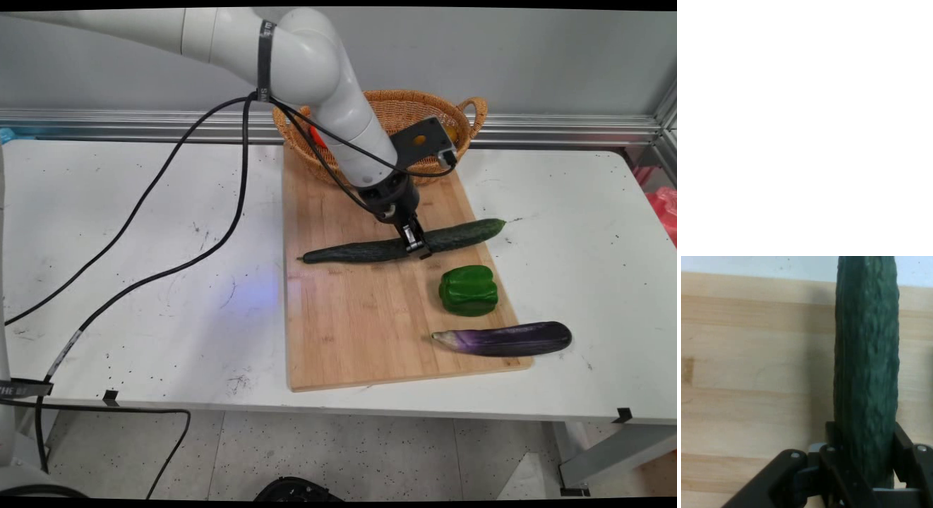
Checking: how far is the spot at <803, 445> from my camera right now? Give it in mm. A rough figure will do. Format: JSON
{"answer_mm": 227}
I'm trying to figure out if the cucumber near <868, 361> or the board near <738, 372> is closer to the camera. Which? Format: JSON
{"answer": "cucumber"}
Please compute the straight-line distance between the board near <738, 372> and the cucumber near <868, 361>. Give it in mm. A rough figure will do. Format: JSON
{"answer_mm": 121}
